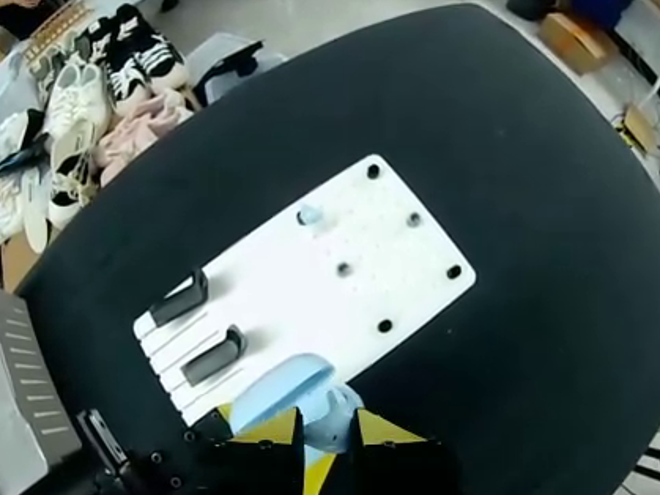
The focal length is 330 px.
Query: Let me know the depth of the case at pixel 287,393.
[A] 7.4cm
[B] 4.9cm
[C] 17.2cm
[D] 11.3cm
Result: [D] 11.3cm
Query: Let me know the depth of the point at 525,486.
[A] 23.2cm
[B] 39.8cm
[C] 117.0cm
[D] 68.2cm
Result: [A] 23.2cm
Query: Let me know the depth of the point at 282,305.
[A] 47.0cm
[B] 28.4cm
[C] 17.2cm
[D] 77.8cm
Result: [B] 28.4cm
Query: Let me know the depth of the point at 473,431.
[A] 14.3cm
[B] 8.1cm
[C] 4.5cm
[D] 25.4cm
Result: [D] 25.4cm
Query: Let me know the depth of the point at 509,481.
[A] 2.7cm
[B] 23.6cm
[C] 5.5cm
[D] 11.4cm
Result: [B] 23.6cm
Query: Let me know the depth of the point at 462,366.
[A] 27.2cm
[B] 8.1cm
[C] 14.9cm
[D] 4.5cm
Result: [A] 27.2cm
